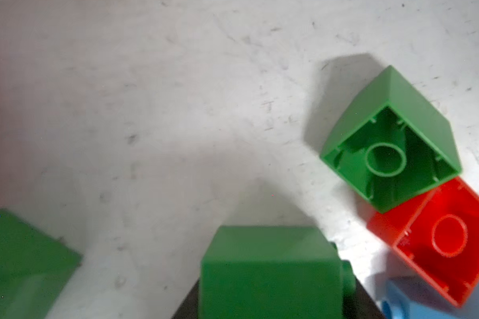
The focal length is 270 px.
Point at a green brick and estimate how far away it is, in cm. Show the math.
Position in the image: (267, 271)
Edges: (199, 301), (343, 301)
Span in pixels = 343 − 199 = 144 px
Real span ≈ 3.8 cm
Depth = focal length × real span / span in pixels = 270 × 3.8 / 144 = 7.1 cm
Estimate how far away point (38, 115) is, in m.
0.10
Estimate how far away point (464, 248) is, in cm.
9.5
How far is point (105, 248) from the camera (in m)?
0.10
